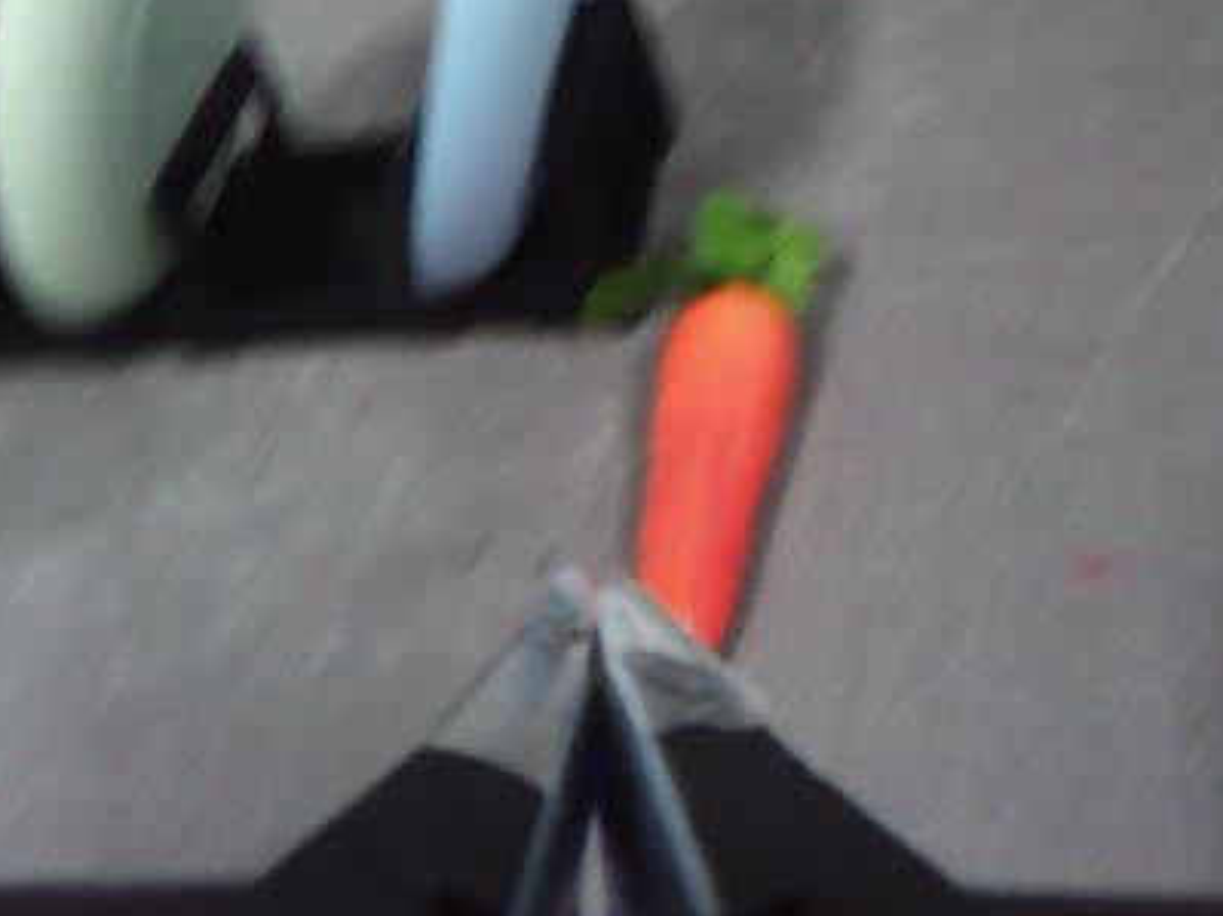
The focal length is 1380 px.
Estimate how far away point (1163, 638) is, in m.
0.35
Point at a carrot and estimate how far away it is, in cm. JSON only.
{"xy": [727, 375], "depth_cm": 41.3}
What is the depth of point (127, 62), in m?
0.43
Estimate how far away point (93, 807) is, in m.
0.41
